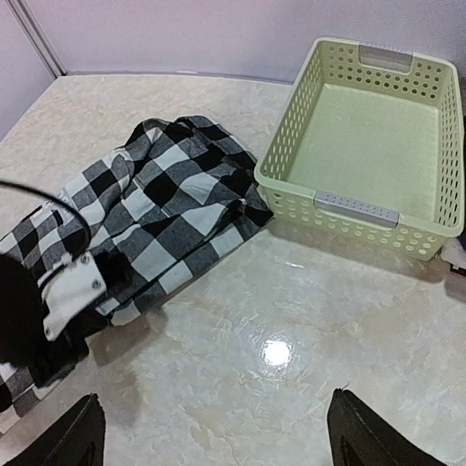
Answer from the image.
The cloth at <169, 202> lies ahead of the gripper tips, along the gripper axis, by thirteen inches.
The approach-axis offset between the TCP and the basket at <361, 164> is thirteen inches.
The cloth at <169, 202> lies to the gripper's left.
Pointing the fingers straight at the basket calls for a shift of seven inches right and zero inches up.
